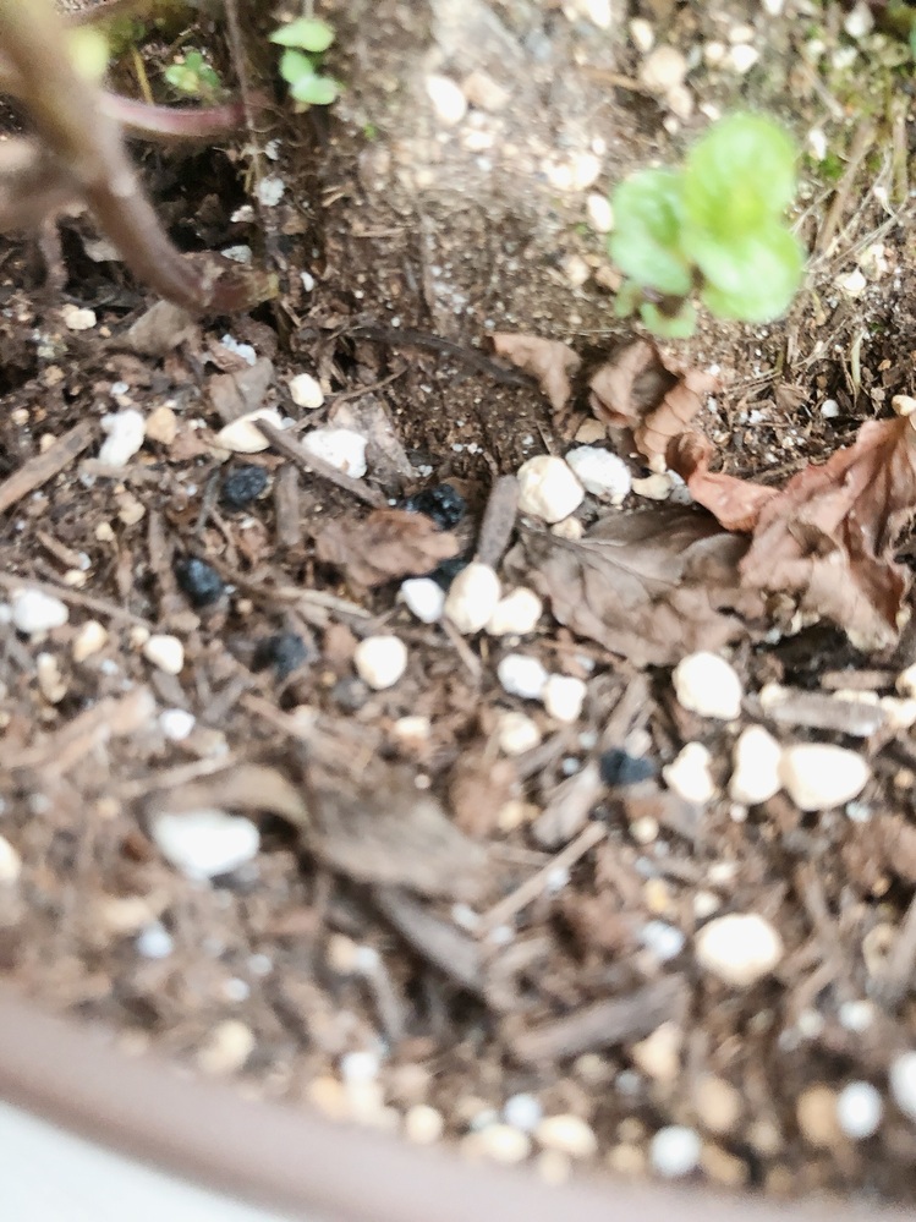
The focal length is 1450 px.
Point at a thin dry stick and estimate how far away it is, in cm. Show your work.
Location: (845, 185)
Endpoints: (819, 252), (870, 119)
Size in the image = √((870 - 819)² + (252 - 119)²) = 142 px
True size ≈ 1.3 cm
Distance = focal length · true size / size in the image = 1450 · 1.3 / 142 = 13.3 cm
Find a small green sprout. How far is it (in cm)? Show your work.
Location: (711, 231)
Endpoints: (647, 324), (782, 129)
Size in the image = √((782 - 647)² + (324 - 129)²) = 237 px
True size ≈ 1.9 cm
Distance = focal length · true size / size in the image = 1450 · 1.9 / 237 = 11.6 cm
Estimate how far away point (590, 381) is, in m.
0.129
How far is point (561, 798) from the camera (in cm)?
11.4
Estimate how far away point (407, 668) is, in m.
0.119
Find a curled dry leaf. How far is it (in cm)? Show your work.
Location: (643, 584)
Endpoints: (506, 562), (758, 598)
Size in the image = √((758 - 506)² + (598 - 562)²) = 255 px
True size ≈ 2.2 cm
Distance = focal length · true size / size in the image = 1450 · 2.2 / 255 = 12.5 cm
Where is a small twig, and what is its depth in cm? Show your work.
Location: (445, 350)
Endpoints: (355, 328), (536, 382)
Size in the image = √((536 - 355)² + (382 - 328)²) = 189 px
True size ≈ 1.7 cm
Distance = focal length · true size / size in the image = 1450 · 1.7 / 189 = 13.0 cm
